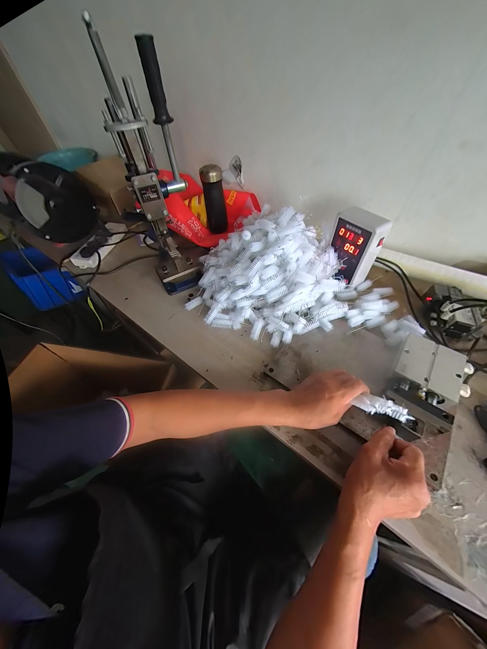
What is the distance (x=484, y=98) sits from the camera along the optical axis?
1.241 feet

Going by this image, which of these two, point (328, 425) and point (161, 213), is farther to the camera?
point (161, 213)

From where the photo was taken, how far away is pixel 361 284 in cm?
59.3

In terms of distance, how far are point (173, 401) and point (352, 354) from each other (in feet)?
1.216

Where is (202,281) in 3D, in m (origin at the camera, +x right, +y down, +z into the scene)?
(-0.113, -0.118, 0.587)

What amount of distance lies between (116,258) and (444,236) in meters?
0.999

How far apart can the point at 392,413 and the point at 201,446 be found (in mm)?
435

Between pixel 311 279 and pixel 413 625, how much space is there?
0.956 m

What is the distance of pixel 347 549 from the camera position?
10.02 inches

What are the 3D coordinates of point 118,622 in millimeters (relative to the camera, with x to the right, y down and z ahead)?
(-115, 273, 196)

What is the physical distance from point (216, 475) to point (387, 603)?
0.711 meters

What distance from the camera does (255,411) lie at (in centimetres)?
36.0

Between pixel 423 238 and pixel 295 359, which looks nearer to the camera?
pixel 295 359

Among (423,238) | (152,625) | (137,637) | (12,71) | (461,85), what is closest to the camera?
(137,637)

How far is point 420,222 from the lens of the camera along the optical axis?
22.18 inches

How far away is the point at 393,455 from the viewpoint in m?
0.300

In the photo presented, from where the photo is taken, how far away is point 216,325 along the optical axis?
1.733 feet

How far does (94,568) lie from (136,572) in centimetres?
9.4

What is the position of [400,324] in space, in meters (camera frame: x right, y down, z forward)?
(0.357, -0.001, 0.486)

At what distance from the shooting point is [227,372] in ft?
1.507

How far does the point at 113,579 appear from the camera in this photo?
0.204 m

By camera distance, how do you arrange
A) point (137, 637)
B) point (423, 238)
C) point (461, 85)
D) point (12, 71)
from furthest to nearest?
point (12, 71) > point (423, 238) > point (461, 85) > point (137, 637)

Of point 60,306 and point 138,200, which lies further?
point 60,306
